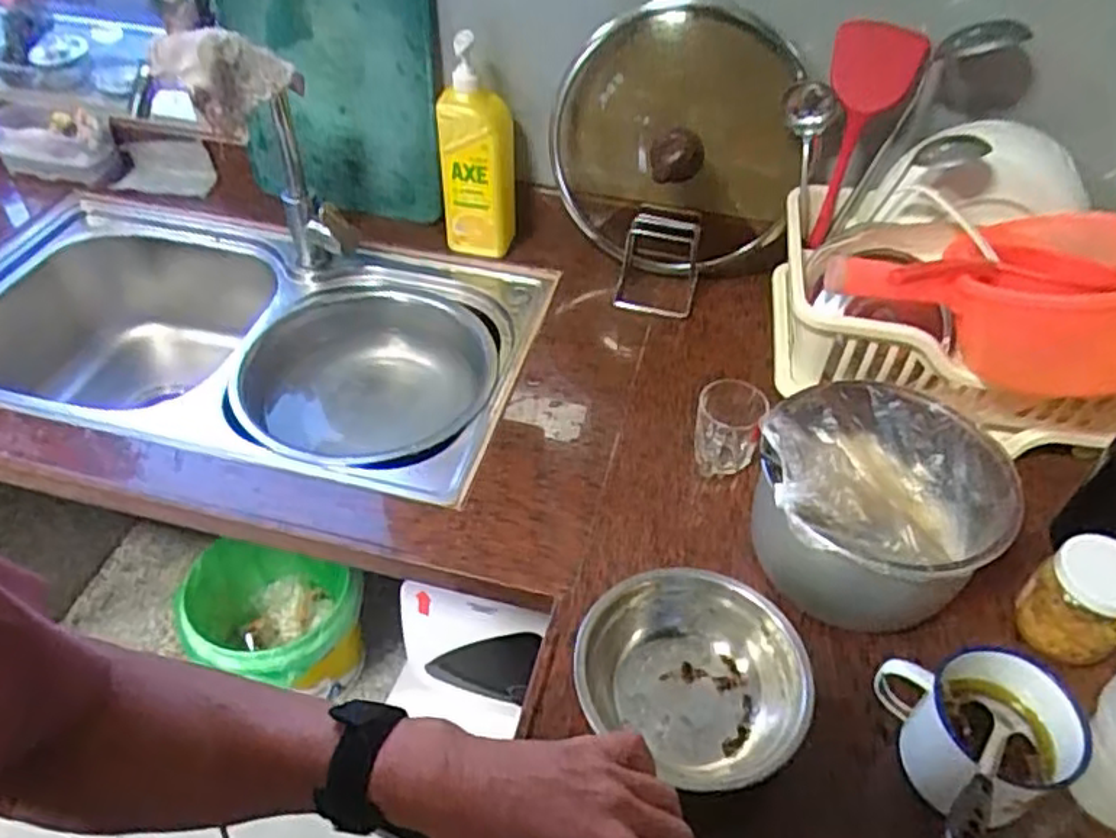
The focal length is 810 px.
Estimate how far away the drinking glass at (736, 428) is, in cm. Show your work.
Opposite edges: (730, 378), (730, 476)
Real size: about 10.3 cm
Apparent size = 476 - 378 = 98 px
Distance = focal length * real size / apparent size = 810 * 10.3 / 98 = 85.1 cm
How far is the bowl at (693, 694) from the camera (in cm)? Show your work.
Opposite edges: (572, 679), (813, 679)
Real size: about 20.1 cm
Apparent size = 813 - 572 = 241 px
Distance = focal length * real size / apparent size = 810 * 20.1 / 241 = 67.6 cm
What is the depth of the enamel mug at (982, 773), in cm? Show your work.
Opposite edges: (900, 658), (976, 837)
Real size: about 15.3 cm
Apparent size = sqrt((976 - 900)^2 + (837 - 658)^2) = 194 px
Distance = focal length * real size / apparent size = 810 * 15.3 / 194 = 63.9 cm
